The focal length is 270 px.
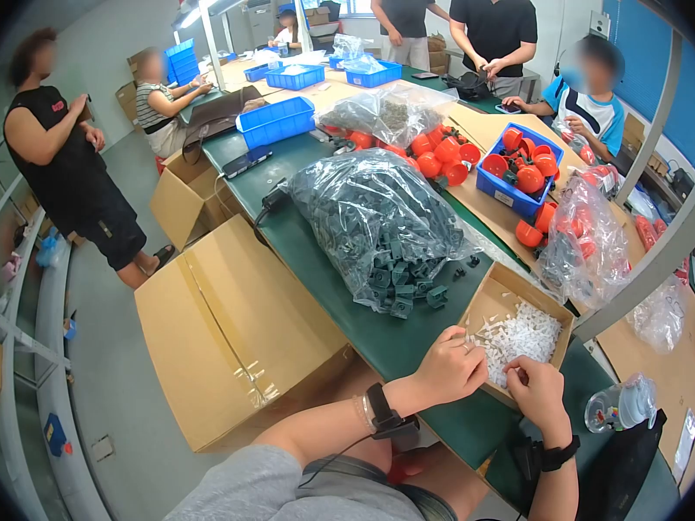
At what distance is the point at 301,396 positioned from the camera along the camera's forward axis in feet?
1.805

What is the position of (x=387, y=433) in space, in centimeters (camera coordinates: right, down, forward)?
(5.9, 25.8, 33.4)

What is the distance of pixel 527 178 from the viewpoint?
1.535 feet

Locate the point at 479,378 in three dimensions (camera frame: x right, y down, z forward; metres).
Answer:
(0.174, 0.155, 0.295)

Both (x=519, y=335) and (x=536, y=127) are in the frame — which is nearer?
(x=519, y=335)

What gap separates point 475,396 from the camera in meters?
0.303

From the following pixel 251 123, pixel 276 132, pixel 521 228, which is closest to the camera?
pixel 521 228

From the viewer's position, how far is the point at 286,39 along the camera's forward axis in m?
1.924

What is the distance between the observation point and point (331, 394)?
55.0 centimetres

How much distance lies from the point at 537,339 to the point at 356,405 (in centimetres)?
31.0

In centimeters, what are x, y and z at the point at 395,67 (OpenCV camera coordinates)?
(23.3, -94.6, 104.0)

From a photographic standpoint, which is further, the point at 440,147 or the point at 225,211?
the point at 225,211

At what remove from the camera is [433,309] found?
42.0cm

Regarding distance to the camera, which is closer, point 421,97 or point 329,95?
point 421,97

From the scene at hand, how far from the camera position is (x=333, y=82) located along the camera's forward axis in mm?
1098

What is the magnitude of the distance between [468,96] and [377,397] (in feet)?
3.814

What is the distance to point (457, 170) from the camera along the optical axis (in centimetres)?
57.6

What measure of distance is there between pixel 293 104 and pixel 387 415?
960 mm

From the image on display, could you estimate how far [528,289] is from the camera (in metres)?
0.382

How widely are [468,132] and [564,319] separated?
2.174 ft

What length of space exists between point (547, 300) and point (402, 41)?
207.9 cm

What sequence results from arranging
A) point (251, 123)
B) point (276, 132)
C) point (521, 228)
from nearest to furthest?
point (521, 228) < point (276, 132) < point (251, 123)

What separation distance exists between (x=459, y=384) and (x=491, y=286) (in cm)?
20.5
